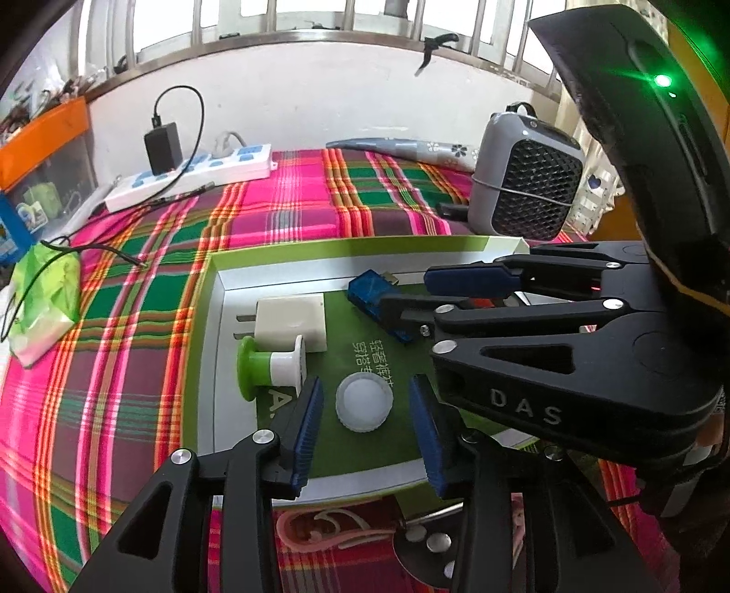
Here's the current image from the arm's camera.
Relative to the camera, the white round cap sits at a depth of 126 mm.
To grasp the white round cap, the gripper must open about 28 mm.
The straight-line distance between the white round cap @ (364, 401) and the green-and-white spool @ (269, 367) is 47 mm.
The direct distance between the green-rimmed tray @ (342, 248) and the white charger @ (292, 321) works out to 61 mm.
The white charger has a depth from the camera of 148 mm.
